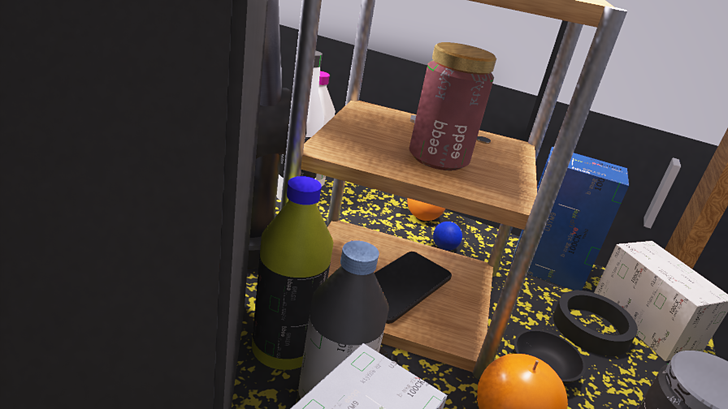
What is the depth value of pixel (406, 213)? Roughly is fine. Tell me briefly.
Maybe 88 cm.

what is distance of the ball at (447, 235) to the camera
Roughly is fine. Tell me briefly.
Depth: 77 cm.

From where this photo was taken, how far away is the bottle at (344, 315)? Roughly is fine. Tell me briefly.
Depth: 43 cm.

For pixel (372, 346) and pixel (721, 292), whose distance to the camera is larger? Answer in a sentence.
Pixel (721, 292) is more distant.

